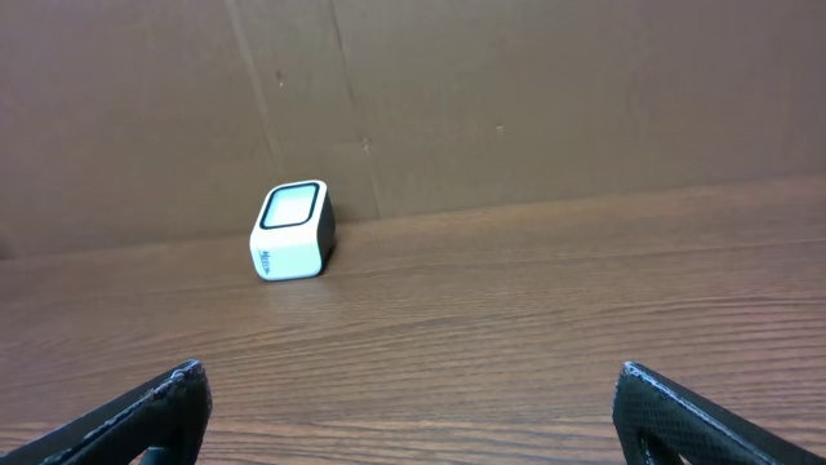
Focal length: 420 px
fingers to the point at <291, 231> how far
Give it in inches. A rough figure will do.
17 in

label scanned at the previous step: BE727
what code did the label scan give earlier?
BE727

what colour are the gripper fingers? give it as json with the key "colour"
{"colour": "black"}

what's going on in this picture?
a small white and dark boxy device with a square panel on top sits on a wooden surface near a plain wall, with two dark gripper fingers poking in at the bottom.

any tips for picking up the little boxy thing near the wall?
grip it gently by its sides

